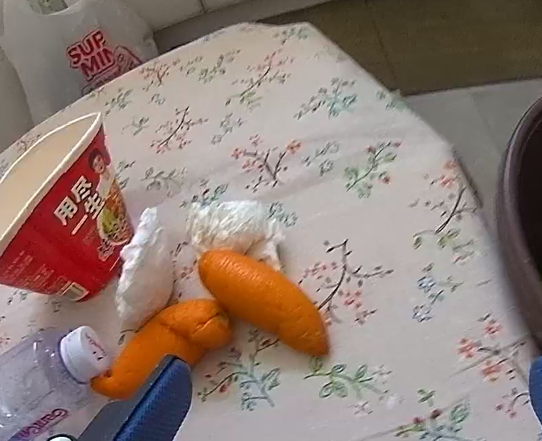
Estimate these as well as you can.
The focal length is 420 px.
Query: What's the depth to the white plastic shopping bag @ column 67, row 34? Round it.
Result: Around 28 inches.
Query: What's the depth to the point at column 335, row 78? Round it.
Result: Around 14 inches.
Query: What's the depth to the point at column 61, row 415? Round it.
Result: Around 9 inches.
Query: What's the depth to the noodle bowl @ column 54, row 220? Round it.
Result: Around 10 inches.
Query: What's the depth to the point at column 156, row 130? Round it.
Result: Around 15 inches.
Query: What's the depth to the point at column 525, row 147? Round it.
Result: Around 9 inches.
Query: Tell me the distance between the camera and the point at column 517, row 13. Round it.
Result: Roughly 29 inches.
